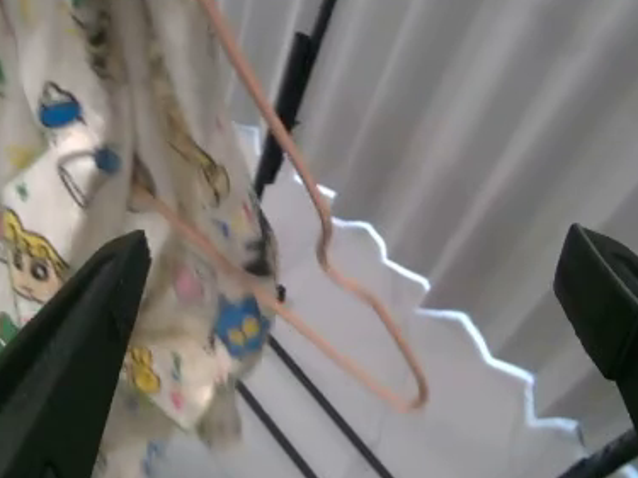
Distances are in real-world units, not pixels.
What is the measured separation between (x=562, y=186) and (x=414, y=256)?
1.619ft

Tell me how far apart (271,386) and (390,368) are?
0.32 metres

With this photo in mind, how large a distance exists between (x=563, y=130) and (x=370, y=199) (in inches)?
24.40

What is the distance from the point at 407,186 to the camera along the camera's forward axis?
1571 mm

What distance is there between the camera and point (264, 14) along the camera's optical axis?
1.70 metres

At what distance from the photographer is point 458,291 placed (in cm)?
154.3

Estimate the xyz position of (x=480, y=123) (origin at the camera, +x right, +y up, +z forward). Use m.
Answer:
(0.387, 0.279, 1.349)

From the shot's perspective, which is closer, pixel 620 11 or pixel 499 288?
pixel 620 11

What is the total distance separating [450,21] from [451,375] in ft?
2.87

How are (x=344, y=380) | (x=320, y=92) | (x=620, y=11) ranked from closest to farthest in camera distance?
(x=620, y=11) → (x=344, y=380) → (x=320, y=92)

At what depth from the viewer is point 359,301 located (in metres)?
1.51

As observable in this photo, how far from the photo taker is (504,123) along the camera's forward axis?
1306 millimetres

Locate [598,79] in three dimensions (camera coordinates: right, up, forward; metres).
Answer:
(0.561, 0.322, 1.129)

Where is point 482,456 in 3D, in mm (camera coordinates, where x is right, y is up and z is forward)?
(383, -514, 1291)

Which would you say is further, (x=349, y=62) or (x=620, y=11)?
(x=349, y=62)

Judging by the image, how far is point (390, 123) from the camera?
1.53m

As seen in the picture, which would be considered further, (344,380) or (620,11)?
(344,380)

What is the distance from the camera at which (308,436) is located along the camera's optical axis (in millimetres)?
1199

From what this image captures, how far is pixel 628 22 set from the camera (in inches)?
41.66

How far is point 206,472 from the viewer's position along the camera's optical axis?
1.08 m

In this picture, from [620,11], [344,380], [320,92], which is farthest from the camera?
[320,92]

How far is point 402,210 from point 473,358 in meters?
0.46

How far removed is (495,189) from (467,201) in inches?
3.64
